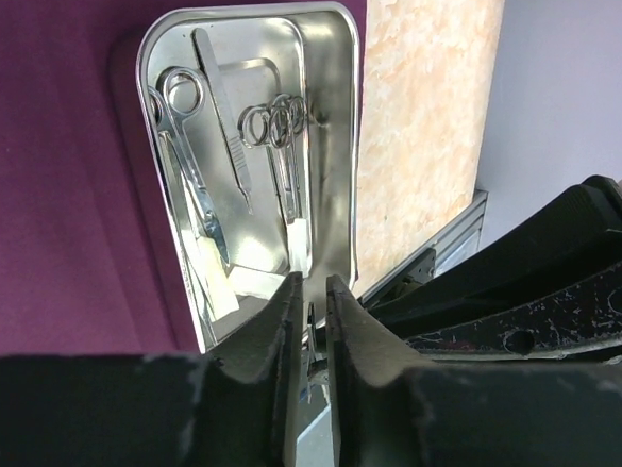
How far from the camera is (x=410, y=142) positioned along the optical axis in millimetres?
473

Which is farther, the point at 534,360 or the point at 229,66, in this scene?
the point at 229,66

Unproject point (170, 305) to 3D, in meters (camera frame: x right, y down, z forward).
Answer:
(-0.091, 0.047, 0.268)

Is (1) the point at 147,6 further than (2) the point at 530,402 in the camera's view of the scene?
Yes

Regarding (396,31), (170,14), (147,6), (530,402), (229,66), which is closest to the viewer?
(530,402)

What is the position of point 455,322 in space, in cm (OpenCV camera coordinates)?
(5.4, 3.3, 15.5)

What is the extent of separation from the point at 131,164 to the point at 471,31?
0.463 meters

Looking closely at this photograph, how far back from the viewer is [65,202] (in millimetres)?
207

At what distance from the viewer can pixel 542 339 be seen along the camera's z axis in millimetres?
134

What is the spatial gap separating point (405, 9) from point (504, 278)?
0.329 metres

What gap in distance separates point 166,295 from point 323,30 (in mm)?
201

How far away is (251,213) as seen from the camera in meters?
0.307

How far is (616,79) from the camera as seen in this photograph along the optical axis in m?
0.571

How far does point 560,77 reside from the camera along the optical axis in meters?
0.612

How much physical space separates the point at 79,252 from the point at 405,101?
0.345 metres

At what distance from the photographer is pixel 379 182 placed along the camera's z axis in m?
0.446

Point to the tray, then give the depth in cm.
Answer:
(354,135), 30.2 cm

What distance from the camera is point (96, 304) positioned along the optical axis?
23.6 cm
